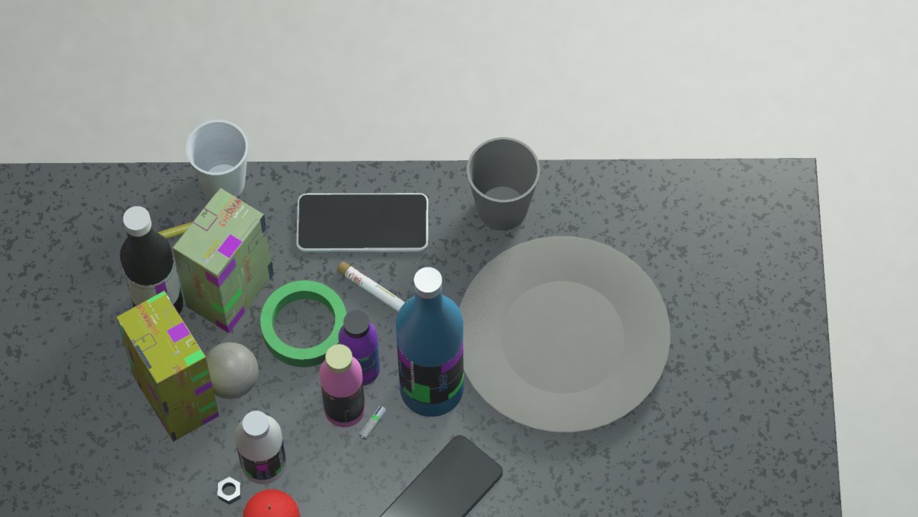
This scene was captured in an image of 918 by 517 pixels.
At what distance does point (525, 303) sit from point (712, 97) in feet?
3.099

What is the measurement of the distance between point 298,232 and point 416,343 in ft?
1.095

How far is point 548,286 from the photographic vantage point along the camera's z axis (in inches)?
124.47

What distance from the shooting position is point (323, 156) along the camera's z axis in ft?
12.965

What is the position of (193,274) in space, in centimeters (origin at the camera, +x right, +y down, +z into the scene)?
(-30.9, 1.9, 304.1)

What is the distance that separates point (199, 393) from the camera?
3009mm

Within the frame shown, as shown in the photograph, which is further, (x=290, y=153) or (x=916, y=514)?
(x=290, y=153)

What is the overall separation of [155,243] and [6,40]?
1147mm

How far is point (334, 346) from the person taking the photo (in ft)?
9.726

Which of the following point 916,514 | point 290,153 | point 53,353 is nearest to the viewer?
point 53,353

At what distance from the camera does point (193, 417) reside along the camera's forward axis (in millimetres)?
3054

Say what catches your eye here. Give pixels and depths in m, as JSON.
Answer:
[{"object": "battery", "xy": [372, 422], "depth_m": 3.079}, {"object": "cup", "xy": [219, 156], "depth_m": 3.221}]

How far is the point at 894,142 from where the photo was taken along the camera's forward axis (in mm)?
3958

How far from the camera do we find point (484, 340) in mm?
3124

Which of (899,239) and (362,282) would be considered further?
(899,239)

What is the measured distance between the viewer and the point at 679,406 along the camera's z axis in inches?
121.94

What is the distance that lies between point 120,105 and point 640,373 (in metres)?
1.209

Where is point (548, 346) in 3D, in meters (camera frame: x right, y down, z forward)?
(0.107, 0.105, 3.127)
